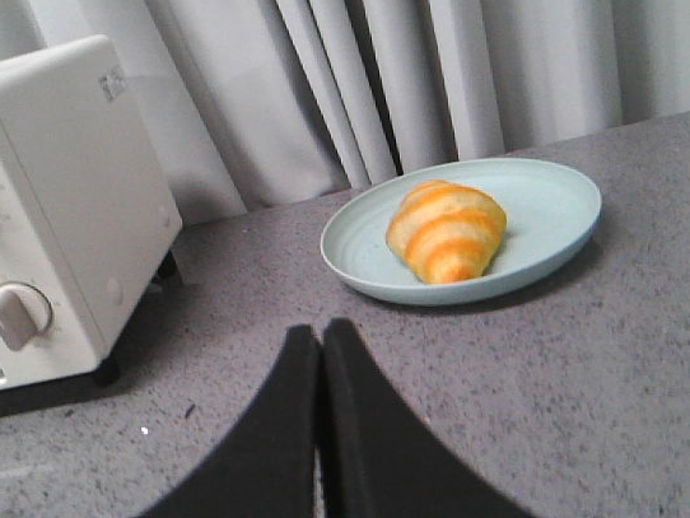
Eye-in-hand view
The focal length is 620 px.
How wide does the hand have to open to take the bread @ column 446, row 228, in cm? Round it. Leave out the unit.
7
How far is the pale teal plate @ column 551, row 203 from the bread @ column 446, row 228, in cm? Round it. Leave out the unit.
11
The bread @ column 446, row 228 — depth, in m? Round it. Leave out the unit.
0.41
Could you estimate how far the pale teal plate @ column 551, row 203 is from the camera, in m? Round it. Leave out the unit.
0.47
